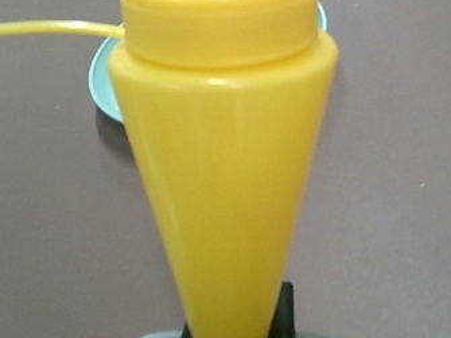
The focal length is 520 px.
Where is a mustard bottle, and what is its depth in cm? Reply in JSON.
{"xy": [221, 68], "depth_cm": 7.8}
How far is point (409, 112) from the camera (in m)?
0.362
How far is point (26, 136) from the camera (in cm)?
42.7
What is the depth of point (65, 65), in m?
0.494
